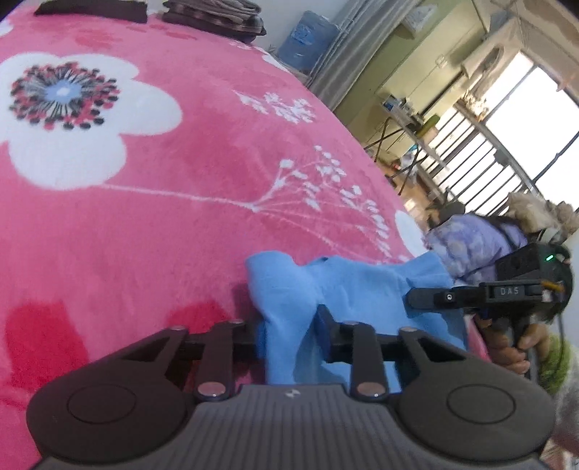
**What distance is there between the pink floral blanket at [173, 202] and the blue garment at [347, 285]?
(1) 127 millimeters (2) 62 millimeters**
1

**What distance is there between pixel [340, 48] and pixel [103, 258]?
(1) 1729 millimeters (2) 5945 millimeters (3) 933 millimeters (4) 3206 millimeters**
1

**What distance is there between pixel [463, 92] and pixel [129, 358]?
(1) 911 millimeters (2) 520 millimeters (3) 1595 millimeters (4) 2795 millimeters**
4

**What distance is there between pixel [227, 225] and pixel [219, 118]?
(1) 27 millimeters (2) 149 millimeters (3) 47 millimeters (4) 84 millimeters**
2

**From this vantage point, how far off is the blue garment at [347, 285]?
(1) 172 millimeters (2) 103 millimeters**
1

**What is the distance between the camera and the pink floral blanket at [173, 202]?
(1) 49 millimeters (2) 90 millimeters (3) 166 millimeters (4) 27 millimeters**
3

